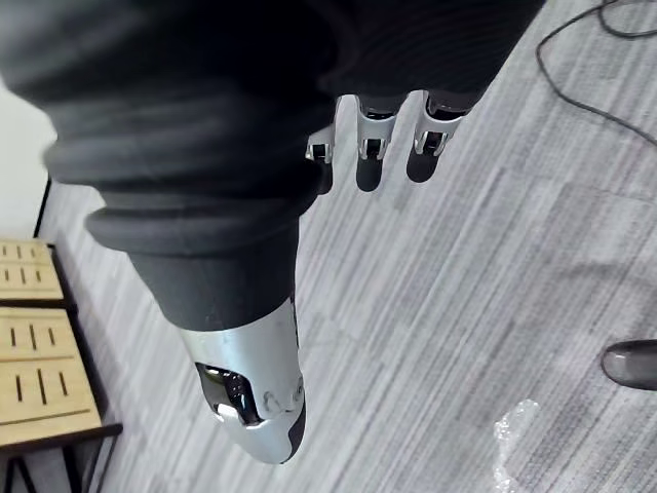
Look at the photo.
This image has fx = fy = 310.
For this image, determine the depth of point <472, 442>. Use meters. ~0.561 m
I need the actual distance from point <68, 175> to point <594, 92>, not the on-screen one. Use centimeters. ~73.0 cm
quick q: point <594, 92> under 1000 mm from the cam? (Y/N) Y
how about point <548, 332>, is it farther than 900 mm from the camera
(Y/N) N
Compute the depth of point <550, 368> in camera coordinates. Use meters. ~0.512 m
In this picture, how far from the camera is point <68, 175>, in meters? ~0.057 m
